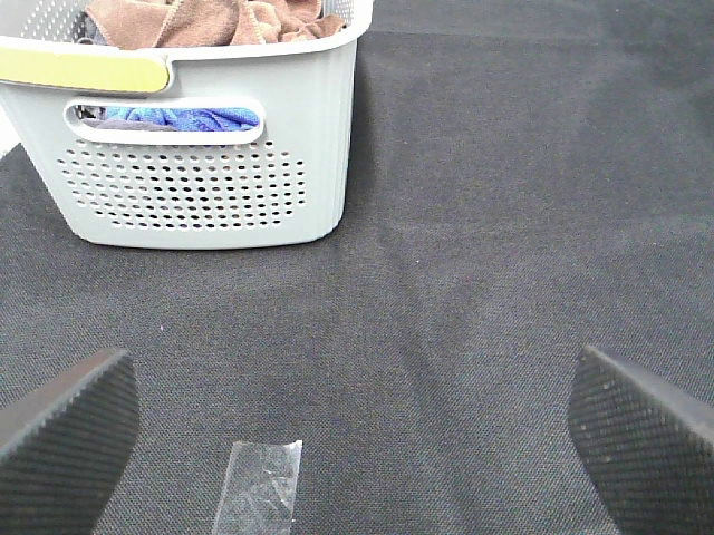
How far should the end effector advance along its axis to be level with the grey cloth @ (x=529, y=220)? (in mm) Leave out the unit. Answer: 337
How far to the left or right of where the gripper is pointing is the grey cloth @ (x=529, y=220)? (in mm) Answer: 152 to the right
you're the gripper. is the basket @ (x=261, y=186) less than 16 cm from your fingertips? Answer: No.
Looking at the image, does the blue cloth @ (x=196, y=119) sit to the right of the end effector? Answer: No.
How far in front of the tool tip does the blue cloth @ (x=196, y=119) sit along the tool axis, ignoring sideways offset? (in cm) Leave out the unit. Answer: 27.9
